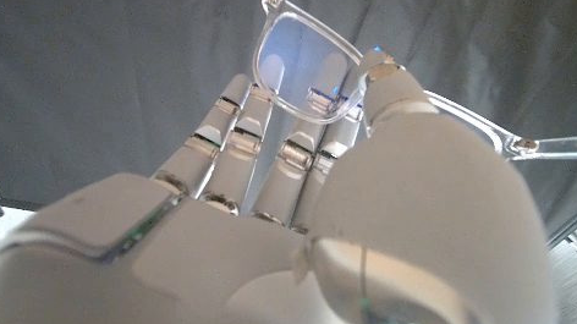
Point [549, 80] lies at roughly 54 cm from the camera.
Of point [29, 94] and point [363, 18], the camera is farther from point [29, 94].
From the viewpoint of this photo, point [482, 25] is 47 cm away.
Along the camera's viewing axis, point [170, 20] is 45 cm out.
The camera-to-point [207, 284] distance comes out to 6 cm.
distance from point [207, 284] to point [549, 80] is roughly 73 cm
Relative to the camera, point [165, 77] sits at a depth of 50 cm.
